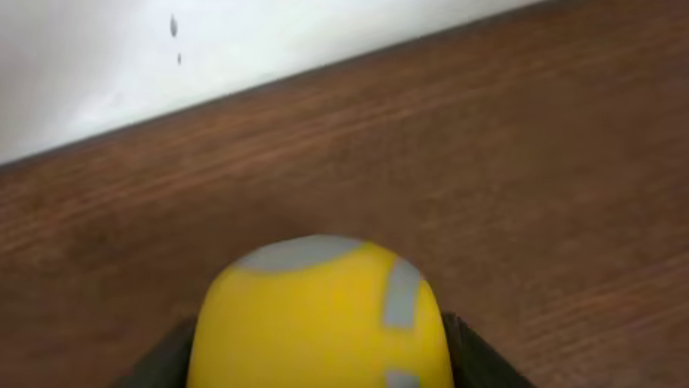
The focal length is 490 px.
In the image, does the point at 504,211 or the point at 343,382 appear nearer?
the point at 343,382

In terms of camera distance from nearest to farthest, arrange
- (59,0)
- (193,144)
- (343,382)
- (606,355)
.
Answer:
(343,382) → (59,0) → (606,355) → (193,144)

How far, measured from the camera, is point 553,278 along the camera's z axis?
133mm

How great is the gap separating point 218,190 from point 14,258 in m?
0.06

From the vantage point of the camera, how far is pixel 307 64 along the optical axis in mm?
155

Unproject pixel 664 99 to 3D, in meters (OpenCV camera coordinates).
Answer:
(0.098, -0.029, 0.151)

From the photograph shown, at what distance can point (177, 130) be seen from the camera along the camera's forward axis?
0.15 metres

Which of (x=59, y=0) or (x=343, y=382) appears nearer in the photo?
(x=343, y=382)

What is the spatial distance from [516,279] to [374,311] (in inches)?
2.67

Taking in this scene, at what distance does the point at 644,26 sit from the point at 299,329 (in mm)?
156

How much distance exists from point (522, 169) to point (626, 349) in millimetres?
53

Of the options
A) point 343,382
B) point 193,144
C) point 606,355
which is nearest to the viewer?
point 343,382

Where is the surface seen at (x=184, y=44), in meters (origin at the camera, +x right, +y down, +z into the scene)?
(-0.044, -0.041, 0.130)

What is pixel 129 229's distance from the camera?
14.0 centimetres

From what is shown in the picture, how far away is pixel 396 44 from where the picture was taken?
161 mm

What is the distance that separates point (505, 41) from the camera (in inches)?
6.30

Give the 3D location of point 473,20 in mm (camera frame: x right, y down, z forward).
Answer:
(44, -59, 163)

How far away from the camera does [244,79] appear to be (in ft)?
0.50

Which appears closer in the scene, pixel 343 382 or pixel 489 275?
pixel 343 382

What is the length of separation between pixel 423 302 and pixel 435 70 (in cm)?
9.3

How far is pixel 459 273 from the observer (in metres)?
0.13

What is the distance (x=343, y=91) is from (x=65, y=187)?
3.58 inches

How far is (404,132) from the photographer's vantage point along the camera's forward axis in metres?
0.15
